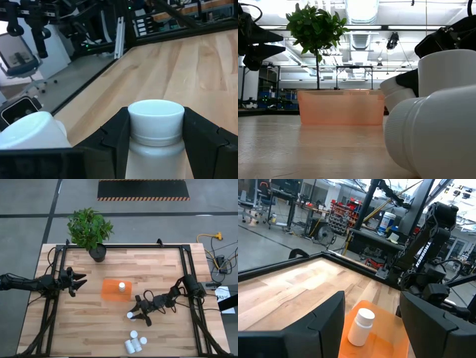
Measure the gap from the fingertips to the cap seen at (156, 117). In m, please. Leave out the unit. 0.021
